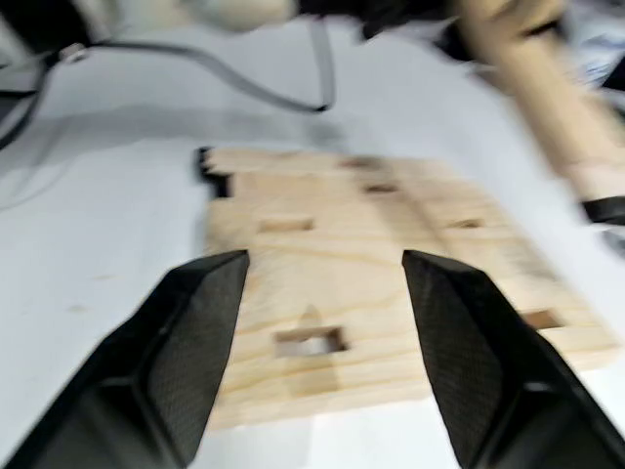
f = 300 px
<question>How far back from the lens is the spot at pixel (186, 320)?
[A] 0.031m
[B] 0.122m
[C] 0.062m
[D] 0.016m</question>
<answer>C</answer>
<question>Camera-to-spot at pixel (605, 351) range?
[A] 0.331m
[B] 0.176m</question>
<answer>B</answer>
<question>Between the spot at pixel (321, 283) and the spot at pixel (354, 404), which is at greater depth?
[A] the spot at pixel (321, 283)
[B] the spot at pixel (354, 404)</question>
<answer>A</answer>
<question>the depth at the spot at pixel (454, 228)?
[A] 0.111m
[B] 0.500m
[C] 0.235m
[D] 0.052m</question>
<answer>C</answer>
<question>Next, the distance between the spot at pixel (354, 404) and the spot at pixel (42, 165).
[A] 0.160m
[B] 0.542m
[C] 0.087m
[D] 0.295m</question>
<answer>D</answer>
